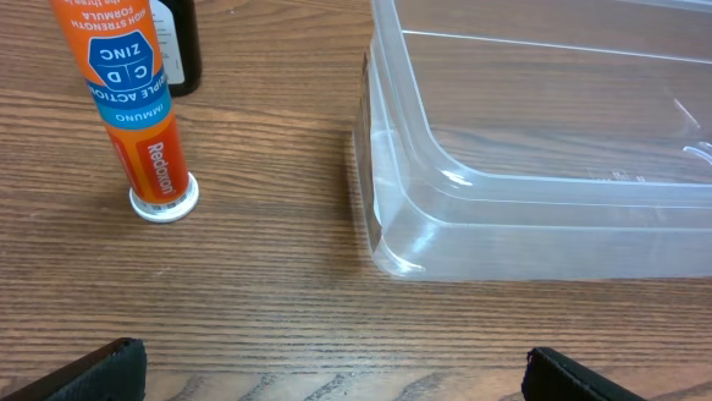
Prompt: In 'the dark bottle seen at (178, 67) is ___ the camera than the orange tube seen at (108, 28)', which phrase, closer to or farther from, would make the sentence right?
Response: farther from

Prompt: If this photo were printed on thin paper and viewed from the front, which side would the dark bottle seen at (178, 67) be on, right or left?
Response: left

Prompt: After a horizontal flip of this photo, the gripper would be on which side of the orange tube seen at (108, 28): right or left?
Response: left

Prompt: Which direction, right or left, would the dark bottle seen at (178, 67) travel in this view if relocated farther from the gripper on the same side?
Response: left

